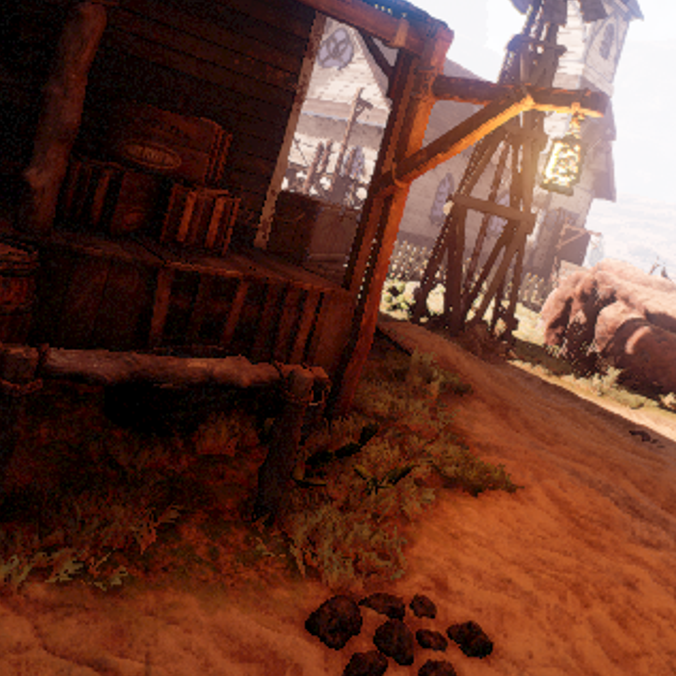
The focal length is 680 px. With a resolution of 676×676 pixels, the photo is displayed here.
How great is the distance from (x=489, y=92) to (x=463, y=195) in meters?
6.54

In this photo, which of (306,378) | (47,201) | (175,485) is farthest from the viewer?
(47,201)

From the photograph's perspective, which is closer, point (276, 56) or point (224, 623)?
point (224, 623)

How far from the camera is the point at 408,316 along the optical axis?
1343 cm

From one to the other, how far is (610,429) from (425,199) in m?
21.8

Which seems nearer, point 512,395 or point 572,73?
point 512,395

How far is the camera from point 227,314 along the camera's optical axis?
6.21 m

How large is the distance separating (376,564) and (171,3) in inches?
227

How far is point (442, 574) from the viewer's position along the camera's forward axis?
13.8ft

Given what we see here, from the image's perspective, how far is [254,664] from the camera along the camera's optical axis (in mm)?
3122

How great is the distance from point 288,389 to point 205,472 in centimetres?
100

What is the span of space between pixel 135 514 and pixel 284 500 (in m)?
1.03

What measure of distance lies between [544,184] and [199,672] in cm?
348

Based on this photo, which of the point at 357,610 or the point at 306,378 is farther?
the point at 306,378

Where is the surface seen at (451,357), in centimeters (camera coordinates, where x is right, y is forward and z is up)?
(148, 906, -18)

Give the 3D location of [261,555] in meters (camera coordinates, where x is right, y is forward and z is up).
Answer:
(-0.40, 3.86, -1.10)

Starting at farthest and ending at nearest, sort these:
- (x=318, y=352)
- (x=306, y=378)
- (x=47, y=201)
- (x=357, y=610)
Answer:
1. (x=318, y=352)
2. (x=47, y=201)
3. (x=306, y=378)
4. (x=357, y=610)

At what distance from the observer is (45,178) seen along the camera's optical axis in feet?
16.4

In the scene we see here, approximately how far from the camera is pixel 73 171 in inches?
231

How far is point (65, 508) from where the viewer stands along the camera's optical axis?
3.68 meters

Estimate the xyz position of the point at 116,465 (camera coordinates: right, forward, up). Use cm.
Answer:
(-133, 433, -72)

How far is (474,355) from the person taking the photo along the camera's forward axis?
438 inches

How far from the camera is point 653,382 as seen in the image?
1152cm
